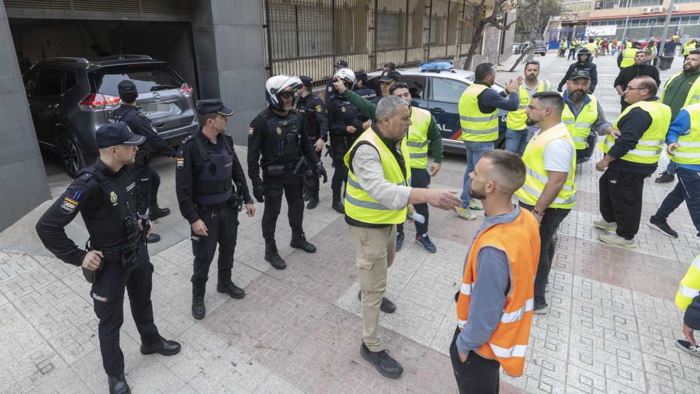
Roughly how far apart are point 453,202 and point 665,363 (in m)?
2.39

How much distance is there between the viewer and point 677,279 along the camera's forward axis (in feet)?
13.5

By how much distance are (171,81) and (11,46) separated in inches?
81.7

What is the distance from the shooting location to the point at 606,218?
5137mm

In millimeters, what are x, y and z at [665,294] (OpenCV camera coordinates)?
(3072, 947, 3859)

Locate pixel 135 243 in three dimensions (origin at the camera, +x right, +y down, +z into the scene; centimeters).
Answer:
(-144, 31, 266)

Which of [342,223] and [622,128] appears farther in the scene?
[342,223]

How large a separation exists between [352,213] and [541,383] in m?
1.81

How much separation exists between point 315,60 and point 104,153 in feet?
29.2

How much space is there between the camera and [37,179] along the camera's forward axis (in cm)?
505

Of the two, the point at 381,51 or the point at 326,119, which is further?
the point at 381,51

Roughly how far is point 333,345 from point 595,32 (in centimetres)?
7287

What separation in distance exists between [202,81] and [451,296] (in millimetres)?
6391

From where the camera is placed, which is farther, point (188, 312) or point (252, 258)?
point (252, 258)

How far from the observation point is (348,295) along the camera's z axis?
3848mm

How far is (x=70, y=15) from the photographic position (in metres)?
5.87

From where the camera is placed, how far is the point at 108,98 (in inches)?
218

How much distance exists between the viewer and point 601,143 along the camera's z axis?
4840mm

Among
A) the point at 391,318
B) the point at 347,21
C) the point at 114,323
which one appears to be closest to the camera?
the point at 114,323

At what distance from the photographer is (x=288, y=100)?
12.9 feet

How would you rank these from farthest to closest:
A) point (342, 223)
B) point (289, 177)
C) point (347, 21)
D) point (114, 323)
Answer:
point (347, 21) → point (342, 223) → point (289, 177) → point (114, 323)

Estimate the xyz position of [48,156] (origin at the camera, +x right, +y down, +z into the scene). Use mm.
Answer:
(-5744, -766, 7551)

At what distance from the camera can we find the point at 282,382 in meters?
2.84
